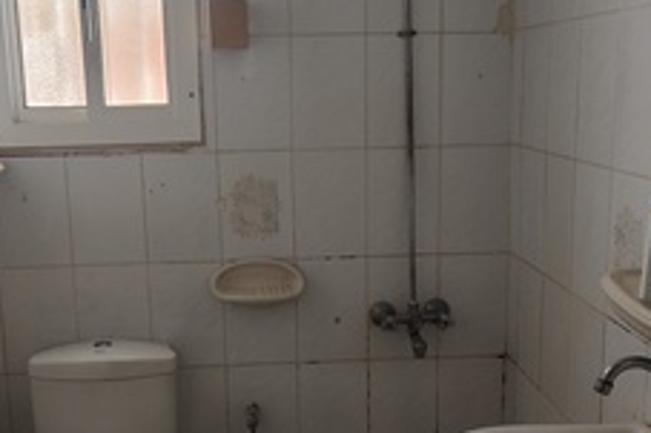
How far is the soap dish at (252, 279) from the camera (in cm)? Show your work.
Edge pixels: (211, 286), (305, 281)
True size ≈ 25.1 cm
Size in the image = √((305 − 211)² + (286 − 281)²) = 94 px
Focal length ≈ 870 px
Depth = focal length × true size / size in the image = 870 × 25.1 / 94 = 232.3 cm
